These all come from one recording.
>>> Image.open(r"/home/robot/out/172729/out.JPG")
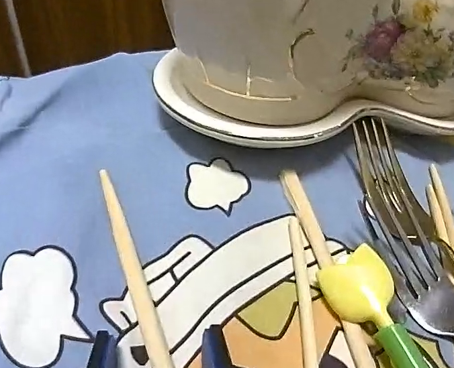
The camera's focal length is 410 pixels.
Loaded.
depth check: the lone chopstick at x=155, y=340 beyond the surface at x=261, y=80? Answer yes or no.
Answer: no
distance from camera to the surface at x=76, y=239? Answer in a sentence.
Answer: It's about 146 millimetres away.
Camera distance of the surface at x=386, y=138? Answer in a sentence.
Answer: I'd estimate 188 millimetres.
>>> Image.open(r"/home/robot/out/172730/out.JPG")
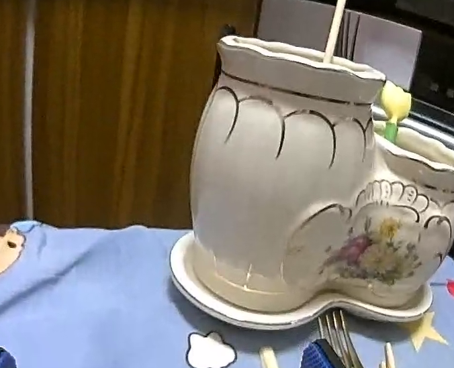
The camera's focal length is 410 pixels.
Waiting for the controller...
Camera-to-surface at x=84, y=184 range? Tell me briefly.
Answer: Roughly 746 millimetres from the viewpoint.
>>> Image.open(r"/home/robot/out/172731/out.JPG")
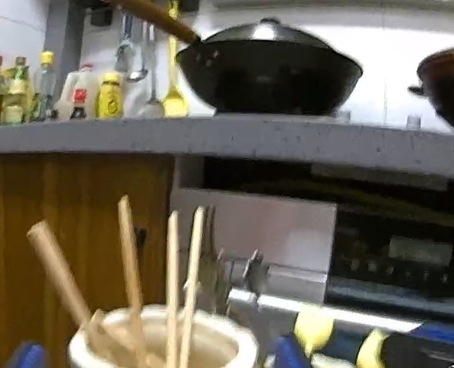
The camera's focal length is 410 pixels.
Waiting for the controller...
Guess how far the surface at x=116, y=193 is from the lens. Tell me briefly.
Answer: Roughly 530 millimetres from the viewpoint.
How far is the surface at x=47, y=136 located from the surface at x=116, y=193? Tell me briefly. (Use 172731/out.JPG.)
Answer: About 135 millimetres apart.
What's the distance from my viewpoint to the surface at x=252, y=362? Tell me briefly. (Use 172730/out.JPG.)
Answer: About 207 millimetres.
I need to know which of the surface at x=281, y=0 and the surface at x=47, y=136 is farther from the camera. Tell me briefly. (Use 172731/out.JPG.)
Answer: The surface at x=281, y=0, I'd say.
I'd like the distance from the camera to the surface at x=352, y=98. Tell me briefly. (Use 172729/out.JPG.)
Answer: 191 millimetres from the camera.
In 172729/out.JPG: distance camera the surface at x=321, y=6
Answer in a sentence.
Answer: I'd say 128 millimetres.
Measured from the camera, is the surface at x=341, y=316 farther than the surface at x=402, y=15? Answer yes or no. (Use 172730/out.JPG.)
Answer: no
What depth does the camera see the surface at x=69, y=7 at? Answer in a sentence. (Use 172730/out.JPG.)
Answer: It's 647 millimetres away.
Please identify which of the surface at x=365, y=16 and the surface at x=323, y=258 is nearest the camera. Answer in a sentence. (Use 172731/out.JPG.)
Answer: I'd say the surface at x=323, y=258.
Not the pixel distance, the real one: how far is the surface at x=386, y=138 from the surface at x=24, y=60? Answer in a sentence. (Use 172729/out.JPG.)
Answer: The distance is about 803 millimetres.
